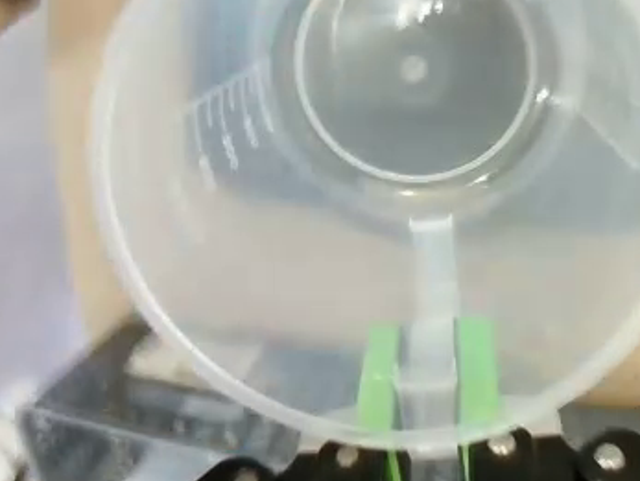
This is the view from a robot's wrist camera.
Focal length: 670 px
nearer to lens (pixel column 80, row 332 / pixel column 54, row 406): Pixel column 54, row 406.
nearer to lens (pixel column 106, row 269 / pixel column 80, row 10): Pixel column 80, row 10.
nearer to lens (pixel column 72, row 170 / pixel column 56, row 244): Pixel column 72, row 170.
